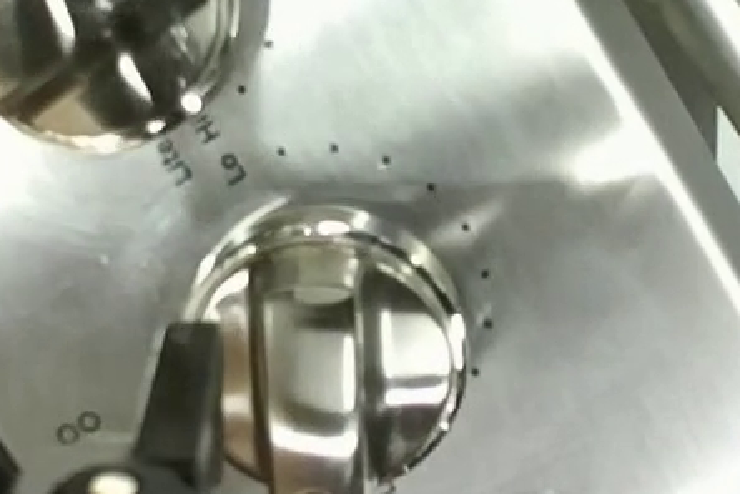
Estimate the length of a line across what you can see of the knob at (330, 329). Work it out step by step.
Real span ≈ 5.1 cm
Opposite edges: (298, 208), (372, 488)
Apparent span = sqrt((372 - 298)^2 + (488 - 208)^2) = 290 px
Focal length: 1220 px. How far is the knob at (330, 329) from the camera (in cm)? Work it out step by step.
Distance = focal length * real span / apparent span = 1220 * 5.1 / 290 = 21.5 cm
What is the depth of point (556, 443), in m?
0.229
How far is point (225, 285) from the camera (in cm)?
21.5
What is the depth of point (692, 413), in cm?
22.4
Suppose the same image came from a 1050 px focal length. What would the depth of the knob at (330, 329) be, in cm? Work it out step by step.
Distance = focal length * real span / apparent span = 1050 * 5.1 / 290 = 18.5 cm
